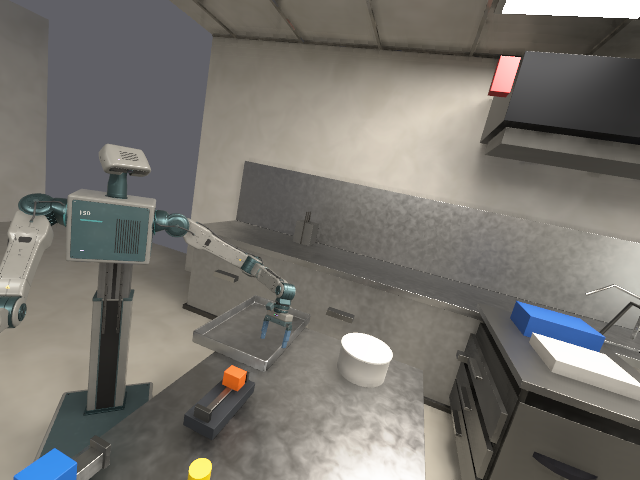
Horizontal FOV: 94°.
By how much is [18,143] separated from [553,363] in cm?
707.3

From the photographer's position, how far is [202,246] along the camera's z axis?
1.404m

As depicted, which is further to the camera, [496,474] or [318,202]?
[318,202]

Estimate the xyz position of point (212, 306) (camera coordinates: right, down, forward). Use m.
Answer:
(-1.160, 0.718, 3.202)

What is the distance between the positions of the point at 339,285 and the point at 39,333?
2.530 metres

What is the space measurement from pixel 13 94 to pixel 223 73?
11.431 ft

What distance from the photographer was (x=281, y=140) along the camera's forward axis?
363.5 cm

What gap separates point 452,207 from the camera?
3.093 metres

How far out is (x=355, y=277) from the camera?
2.605 m

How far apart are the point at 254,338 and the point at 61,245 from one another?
436.8 centimetres

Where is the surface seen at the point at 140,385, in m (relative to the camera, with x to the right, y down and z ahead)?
(-1.095, 0.887, 1.809)

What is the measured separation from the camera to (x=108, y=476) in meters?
0.823

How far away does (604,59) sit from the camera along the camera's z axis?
1.878m

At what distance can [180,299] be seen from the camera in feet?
11.433

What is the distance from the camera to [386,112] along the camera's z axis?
10.548ft

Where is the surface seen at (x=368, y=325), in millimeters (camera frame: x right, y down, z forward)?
(438, 771, 2676)

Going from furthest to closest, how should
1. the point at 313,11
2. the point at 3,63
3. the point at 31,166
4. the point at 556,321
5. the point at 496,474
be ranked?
the point at 31,166 → the point at 3,63 → the point at 313,11 → the point at 556,321 → the point at 496,474

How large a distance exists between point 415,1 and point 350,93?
3.566ft

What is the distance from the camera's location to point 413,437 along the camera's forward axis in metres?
1.180

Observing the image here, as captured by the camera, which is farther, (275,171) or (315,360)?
(275,171)

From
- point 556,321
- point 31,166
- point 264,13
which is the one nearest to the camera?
point 556,321

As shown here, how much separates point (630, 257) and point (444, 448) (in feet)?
7.869

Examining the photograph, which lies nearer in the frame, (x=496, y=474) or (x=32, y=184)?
(x=496, y=474)
